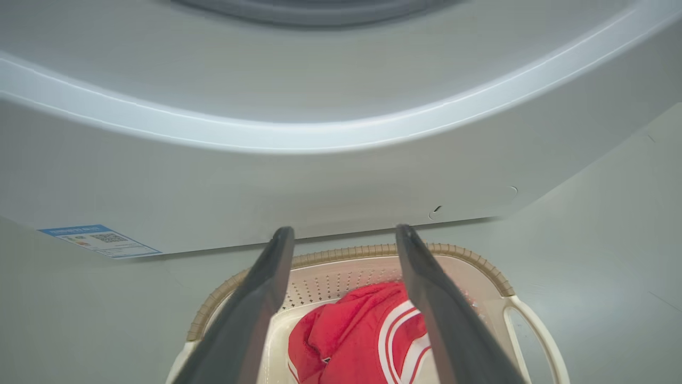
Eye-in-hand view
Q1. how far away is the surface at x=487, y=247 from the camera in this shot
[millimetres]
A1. It's about 401 millimetres away.

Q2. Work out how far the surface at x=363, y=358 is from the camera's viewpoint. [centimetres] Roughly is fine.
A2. Depth: 22 centimetres.

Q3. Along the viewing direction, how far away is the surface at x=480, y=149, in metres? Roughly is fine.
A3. About 0.20 metres.

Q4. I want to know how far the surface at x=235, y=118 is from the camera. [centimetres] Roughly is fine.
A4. Maybe 16 centimetres.

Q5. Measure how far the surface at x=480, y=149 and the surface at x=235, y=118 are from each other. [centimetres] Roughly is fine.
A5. The distance is about 18 centimetres.

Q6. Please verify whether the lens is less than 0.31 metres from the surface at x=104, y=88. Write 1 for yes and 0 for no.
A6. 1

